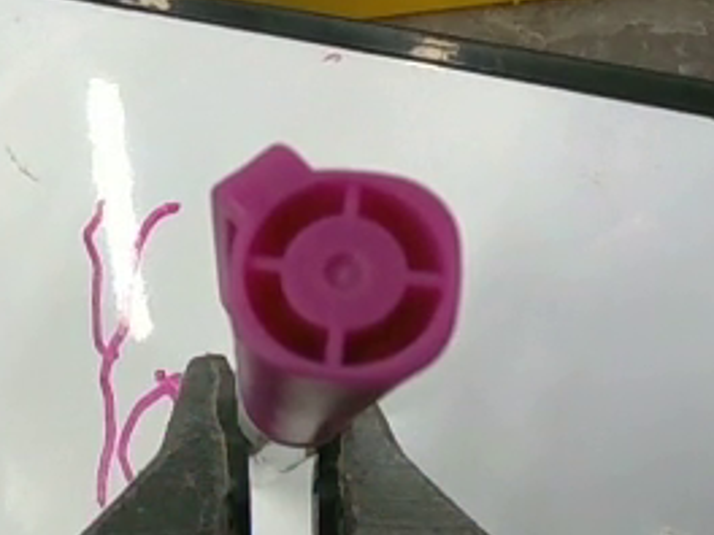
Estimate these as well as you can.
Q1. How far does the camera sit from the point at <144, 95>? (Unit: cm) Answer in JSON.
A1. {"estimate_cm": 21.7}

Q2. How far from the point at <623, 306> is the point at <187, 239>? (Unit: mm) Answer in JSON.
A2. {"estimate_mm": 88}

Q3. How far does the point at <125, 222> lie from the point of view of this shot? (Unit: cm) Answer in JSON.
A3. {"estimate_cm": 22.2}

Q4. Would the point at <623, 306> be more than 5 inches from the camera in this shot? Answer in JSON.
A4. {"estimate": true}

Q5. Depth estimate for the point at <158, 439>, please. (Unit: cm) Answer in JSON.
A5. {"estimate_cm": 22.4}

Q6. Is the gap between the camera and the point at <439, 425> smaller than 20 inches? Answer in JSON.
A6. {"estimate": true}

